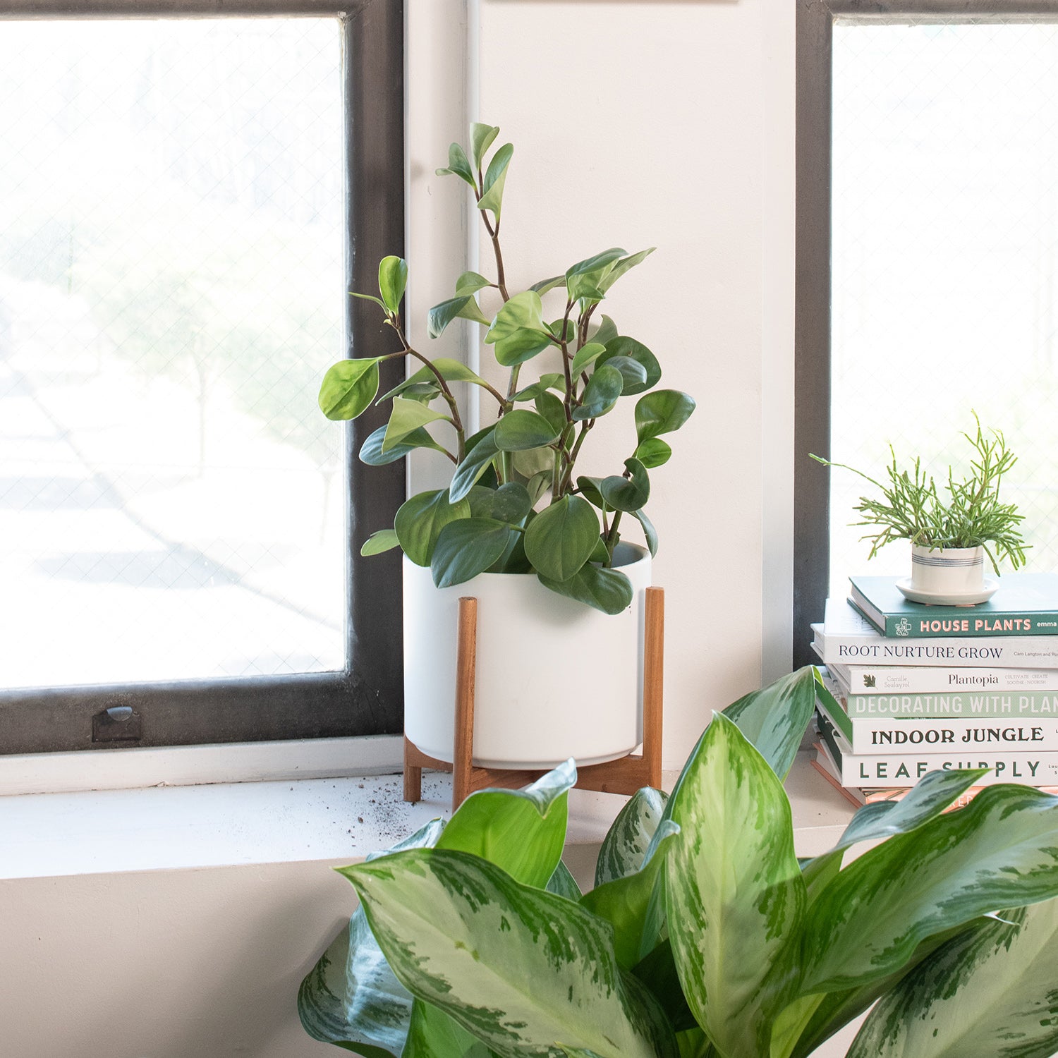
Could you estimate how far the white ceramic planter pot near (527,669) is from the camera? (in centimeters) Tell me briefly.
Maybe 160 centimetres.

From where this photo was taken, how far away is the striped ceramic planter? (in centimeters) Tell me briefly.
Maybe 176 centimetres.

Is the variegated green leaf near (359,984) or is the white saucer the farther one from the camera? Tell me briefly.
It's the white saucer.

